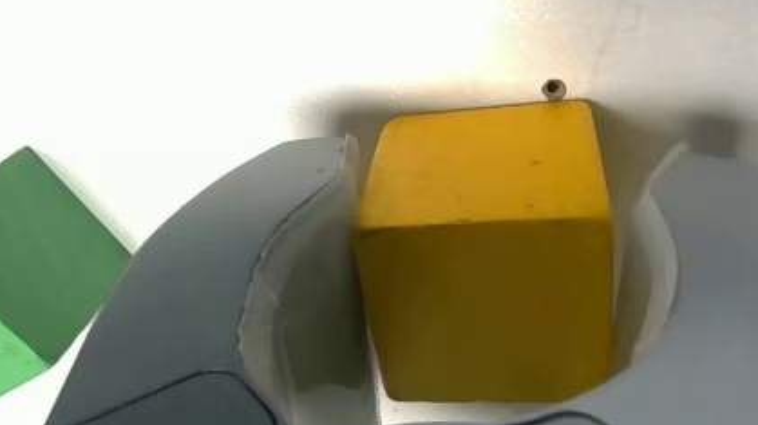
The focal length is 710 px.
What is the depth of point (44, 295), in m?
0.157
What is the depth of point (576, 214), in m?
0.106
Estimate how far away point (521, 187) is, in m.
0.114
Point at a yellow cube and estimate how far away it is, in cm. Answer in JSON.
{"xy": [487, 223], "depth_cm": 10.8}
